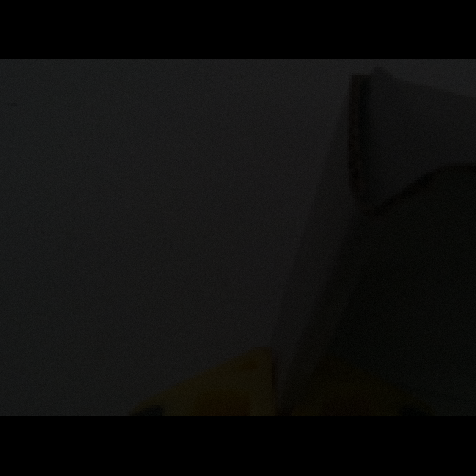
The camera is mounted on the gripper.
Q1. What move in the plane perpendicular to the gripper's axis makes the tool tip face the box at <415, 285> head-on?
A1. In its own frame, the gripper should go toward the box at <415, 285> by 0.047 metres right and 0.006 metres up.

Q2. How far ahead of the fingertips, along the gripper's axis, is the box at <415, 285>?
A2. The fingertips would draw even with the box at <415, 285> after a forward move of 0.032 metres.

